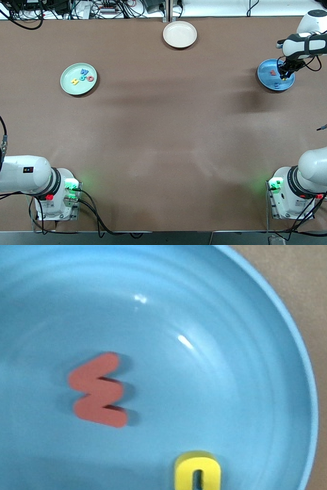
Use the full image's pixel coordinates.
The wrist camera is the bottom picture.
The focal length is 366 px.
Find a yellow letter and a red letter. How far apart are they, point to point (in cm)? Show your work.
Yellow letter: pixel (198, 460), depth ≈ 18.4 cm
Red letter: pixel (99, 403), depth ≈ 17.1 cm
Difference across the image ≈ 5.5 cm
Depth difference = 18.4 - 17.1 = 1.3 cm
Straight-line distance = sqrt(difference across the image^2 + depth difference^2) = sqrt(5.5^2 + 1.3^2) = 5.7 cm
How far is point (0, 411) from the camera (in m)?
0.18
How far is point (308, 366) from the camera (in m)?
0.16
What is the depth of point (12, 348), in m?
0.17
